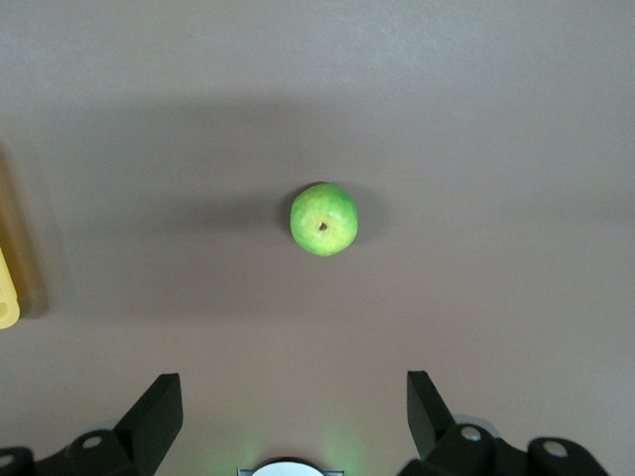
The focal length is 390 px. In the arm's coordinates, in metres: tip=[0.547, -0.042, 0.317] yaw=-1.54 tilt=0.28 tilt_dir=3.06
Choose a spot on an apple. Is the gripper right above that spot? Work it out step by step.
Apple: at (322, 219)
Where the gripper would land: (314, 197)
Error right in the image ≈ 0.008 m
Error up in the image ≈ -0.020 m
Image right, in the arm's axes = (cos(yaw), sin(yaw)) = (cos(-1.54), sin(-1.54)) = (0.031, -1.000)
Image up, in the arm's axes = (-sin(yaw), cos(yaw)) = (1.000, 0.031)
Move = error right × image right + error up × image up = 0.008 × (0.031, -1.000) + (-0.020) × (1.000, 0.031) = (-0.020, -0.009) m
Target = tip + move = (0.547, -0.042) + (-0.020, -0.009) = (0.527, -0.051) m
Length of the move = √((-0.020)² + (-0.009)²) = 0.022 m
Lined up (within 0.02 m)? 0.022 ≥ 0.02, so no
